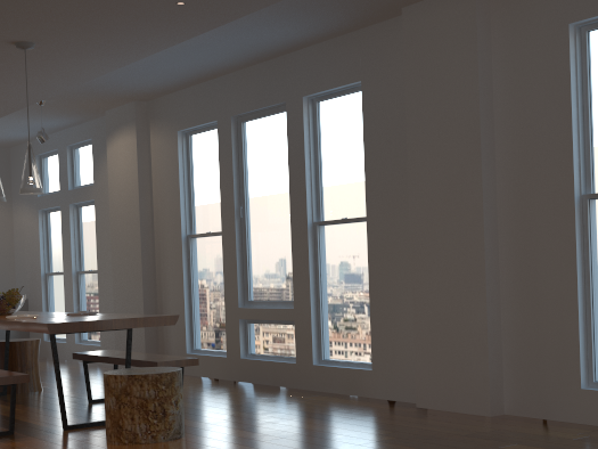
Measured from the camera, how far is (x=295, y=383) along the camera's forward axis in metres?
8.18

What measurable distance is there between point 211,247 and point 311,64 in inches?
88.3

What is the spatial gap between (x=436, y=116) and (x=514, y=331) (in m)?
1.49

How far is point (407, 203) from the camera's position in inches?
278

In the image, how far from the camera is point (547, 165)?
19.8ft

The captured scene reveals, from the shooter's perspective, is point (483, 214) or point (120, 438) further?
point (483, 214)

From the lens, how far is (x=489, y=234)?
630cm

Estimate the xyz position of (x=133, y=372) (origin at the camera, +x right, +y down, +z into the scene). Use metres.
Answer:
(-0.97, 0.87, 5.96)

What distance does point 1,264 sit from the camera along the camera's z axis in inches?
523

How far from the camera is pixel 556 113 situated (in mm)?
5974

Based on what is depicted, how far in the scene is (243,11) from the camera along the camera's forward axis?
20.3 feet

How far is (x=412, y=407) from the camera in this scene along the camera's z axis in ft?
22.3

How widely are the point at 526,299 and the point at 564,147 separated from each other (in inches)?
37.4

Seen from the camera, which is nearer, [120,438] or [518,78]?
[120,438]

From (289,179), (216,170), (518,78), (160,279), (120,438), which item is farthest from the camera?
(160,279)

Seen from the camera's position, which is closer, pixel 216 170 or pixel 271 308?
pixel 271 308

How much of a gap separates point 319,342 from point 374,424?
193 centimetres

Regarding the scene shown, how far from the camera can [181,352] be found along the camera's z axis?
32.0 feet

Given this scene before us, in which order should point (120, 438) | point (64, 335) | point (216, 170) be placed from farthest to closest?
point (64, 335)
point (216, 170)
point (120, 438)

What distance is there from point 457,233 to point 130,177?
15.5 ft

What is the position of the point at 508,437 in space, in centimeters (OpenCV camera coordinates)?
(116, 117, 547)

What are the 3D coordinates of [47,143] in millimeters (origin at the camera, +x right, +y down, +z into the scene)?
(-3037, -975, 12409)

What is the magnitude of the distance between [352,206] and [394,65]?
1171mm
